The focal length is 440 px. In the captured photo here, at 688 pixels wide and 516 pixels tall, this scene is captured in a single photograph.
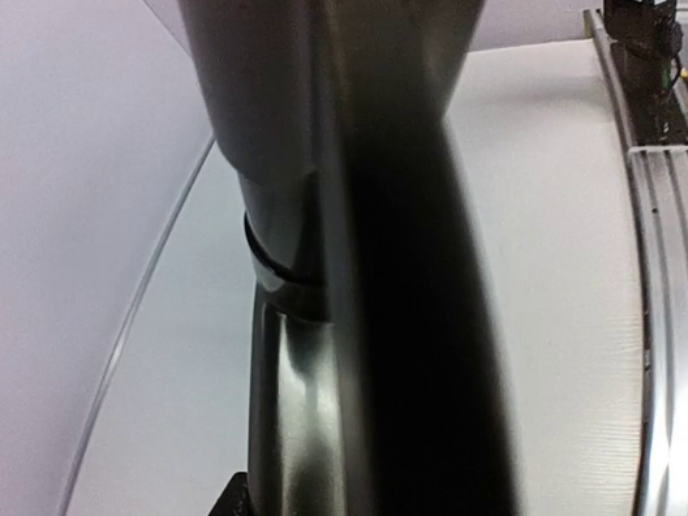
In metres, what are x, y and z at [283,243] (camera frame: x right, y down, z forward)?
(-0.010, -0.002, 0.071)

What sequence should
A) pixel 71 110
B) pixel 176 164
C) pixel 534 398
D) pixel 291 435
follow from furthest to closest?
pixel 176 164 > pixel 71 110 > pixel 534 398 > pixel 291 435

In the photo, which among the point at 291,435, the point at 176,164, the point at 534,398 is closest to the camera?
the point at 291,435

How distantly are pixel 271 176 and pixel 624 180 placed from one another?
1.645ft

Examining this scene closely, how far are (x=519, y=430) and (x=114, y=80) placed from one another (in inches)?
31.98

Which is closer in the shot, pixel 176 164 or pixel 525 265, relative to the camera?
pixel 525 265

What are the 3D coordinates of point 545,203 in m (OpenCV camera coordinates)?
(0.227, -0.061, 0.463)

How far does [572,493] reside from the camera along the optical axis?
0.306m

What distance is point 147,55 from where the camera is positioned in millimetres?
749

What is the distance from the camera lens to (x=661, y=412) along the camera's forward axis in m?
0.298

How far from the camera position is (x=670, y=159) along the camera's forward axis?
40.4 centimetres

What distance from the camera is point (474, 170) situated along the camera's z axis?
530 millimetres

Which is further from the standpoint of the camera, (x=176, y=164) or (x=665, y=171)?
(x=176, y=164)

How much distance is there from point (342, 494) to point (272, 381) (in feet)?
0.083

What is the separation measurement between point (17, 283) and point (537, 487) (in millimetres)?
706

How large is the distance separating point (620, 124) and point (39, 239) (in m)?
0.832

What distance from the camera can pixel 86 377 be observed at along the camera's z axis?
632mm

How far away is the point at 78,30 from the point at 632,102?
2.836 ft

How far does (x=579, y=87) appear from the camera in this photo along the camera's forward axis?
1.722ft

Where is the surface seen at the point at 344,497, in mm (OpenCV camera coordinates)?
(1, 43, 72)

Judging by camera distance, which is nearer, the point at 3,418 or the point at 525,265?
the point at 525,265

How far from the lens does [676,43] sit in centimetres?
34.5

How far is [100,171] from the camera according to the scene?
672mm
